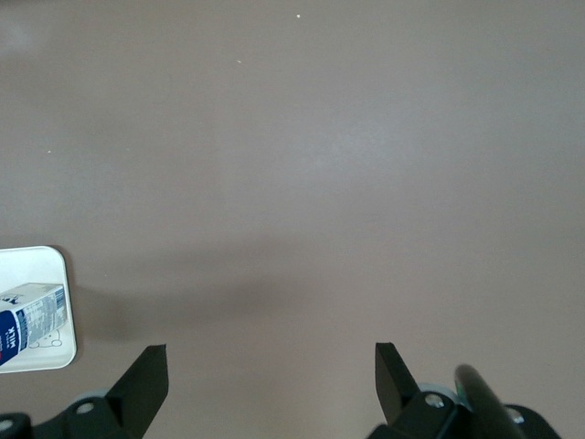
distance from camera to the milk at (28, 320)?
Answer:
0.533 m.
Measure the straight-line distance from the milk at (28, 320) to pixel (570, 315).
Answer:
0.902 m.
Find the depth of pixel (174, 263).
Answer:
0.618 m.
